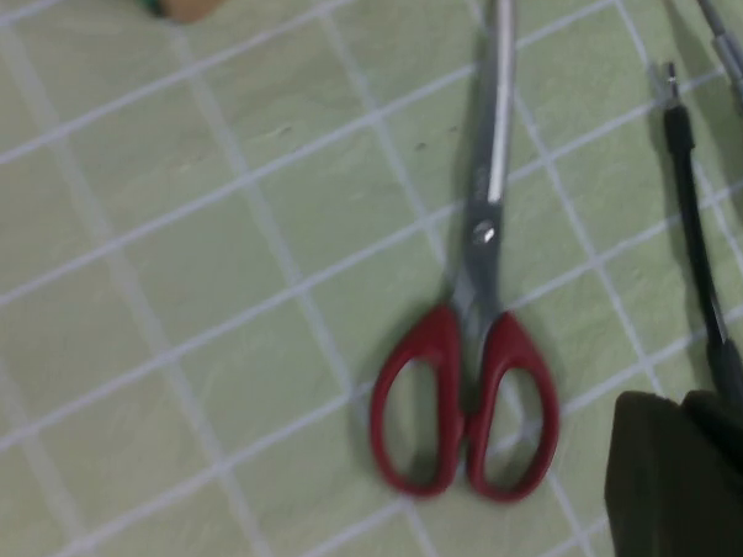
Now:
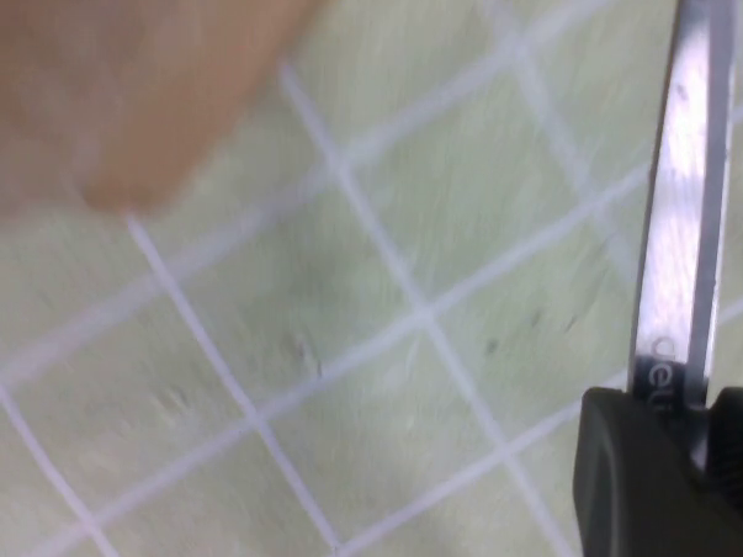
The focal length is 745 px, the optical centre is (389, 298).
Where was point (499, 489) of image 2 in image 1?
[419, 251]
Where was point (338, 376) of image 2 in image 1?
[307, 156]
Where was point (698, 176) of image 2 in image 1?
out of view
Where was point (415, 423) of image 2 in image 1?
[362, 196]
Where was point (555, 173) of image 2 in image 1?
[473, 22]
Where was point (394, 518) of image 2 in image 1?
[341, 266]
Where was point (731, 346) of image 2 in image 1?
[588, 160]
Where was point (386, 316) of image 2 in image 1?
[346, 114]
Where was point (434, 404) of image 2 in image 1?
[376, 184]
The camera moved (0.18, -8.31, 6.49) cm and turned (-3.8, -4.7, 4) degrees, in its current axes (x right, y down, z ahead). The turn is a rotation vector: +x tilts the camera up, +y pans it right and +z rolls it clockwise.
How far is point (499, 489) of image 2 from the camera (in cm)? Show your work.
In image 1: (419, 251)
Lens distortion: small
With the camera's turn undone = (419, 251) rotated by (3.8, 4.7, -4) degrees = (476, 196)
Parallax in y = 196 − 489 = -293 px
Pixels from centre = 196 − 298 = -102 px
Depth = (focal length × move down − pixels from centre × move ahead) ÷ parallax = (745 × (-8.31) − (-102) × 6.49) ÷ (-293) = (-6190.95 − (-661.98)) ÷ (-293) = -5528.97 ÷ (-293) = 18.9 cm
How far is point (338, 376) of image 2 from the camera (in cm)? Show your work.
In image 1: (307, 156)
Lens distortion: small
With the camera's turn undone = (307, 156) rotated by (3.8, 4.7, -4) degrees = (356, 109)
Parallax in y = 109 − 376 = -267 px
Pixels from centre = 109 − 298 = -189 px
Depth = (focal length × move down − pixels from centre × move ahead) ÷ parallax = (745 × (-8.31) − (-189) × 6.49) ÷ (-267) = (-6190.95 − (-1226.61)) ÷ (-267) = -4964.34 ÷ (-267) = 18.6 cm
